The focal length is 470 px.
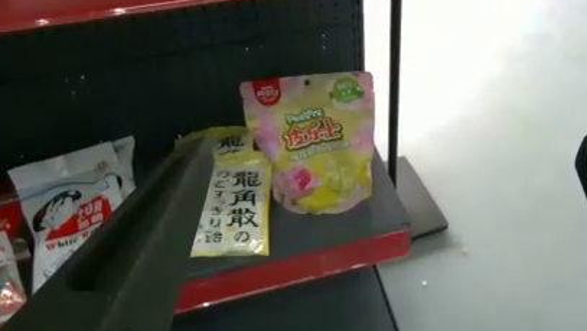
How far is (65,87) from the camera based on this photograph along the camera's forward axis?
77.0 centimetres

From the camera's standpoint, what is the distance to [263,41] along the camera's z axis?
76.9 centimetres

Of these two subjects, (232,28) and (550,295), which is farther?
(550,295)

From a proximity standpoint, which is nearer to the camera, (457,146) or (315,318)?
(315,318)

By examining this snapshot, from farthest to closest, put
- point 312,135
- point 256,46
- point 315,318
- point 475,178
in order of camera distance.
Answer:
point 475,178, point 315,318, point 256,46, point 312,135

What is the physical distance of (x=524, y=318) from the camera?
1112 mm

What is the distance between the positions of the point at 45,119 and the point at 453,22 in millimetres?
1701

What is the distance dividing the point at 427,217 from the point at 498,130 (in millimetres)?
486

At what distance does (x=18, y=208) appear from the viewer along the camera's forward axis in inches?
28.84

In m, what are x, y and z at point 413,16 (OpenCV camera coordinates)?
(0.532, -0.651, 2.033)

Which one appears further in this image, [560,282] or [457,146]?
[457,146]

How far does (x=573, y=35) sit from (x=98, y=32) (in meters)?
1.906

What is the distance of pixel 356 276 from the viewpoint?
3.570 ft

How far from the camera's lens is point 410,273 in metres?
1.219

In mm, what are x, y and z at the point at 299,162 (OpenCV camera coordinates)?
(12, -3, 658)

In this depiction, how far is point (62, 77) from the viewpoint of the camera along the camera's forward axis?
757mm

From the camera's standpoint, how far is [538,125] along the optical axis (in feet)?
5.088

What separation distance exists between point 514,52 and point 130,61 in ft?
5.217

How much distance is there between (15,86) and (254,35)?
1.166ft

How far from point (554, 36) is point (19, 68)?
1.923 meters

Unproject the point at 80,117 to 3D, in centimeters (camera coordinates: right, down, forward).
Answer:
(-33.3, -7.5, 80.6)

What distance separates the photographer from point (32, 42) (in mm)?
718

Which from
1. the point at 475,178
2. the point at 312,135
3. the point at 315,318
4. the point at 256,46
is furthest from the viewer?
the point at 475,178
